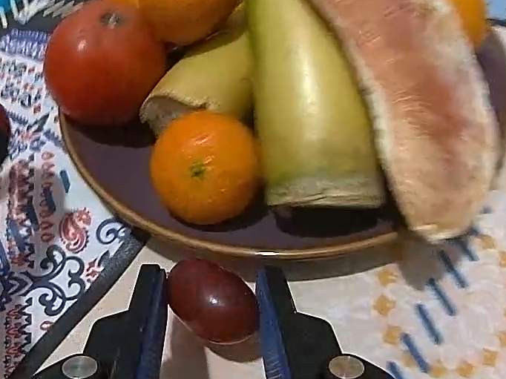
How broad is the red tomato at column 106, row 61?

4.3 cm

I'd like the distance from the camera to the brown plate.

16.7 cm

